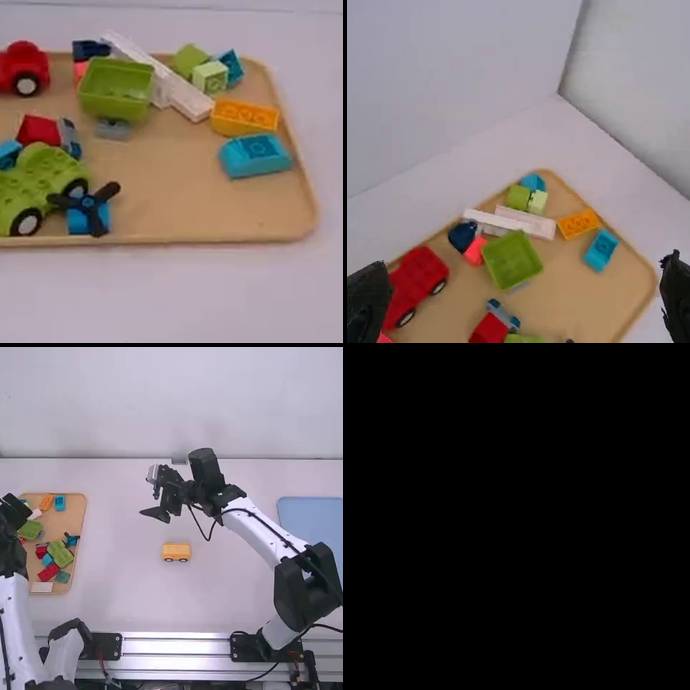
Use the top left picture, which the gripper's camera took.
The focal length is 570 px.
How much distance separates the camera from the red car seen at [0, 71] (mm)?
559
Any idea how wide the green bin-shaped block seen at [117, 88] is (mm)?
70
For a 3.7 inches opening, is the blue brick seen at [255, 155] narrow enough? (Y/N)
Y
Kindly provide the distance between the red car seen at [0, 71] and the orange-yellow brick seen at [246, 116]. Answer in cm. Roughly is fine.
25
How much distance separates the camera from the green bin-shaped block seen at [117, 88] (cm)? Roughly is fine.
55
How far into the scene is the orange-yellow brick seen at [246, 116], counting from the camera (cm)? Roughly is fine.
55
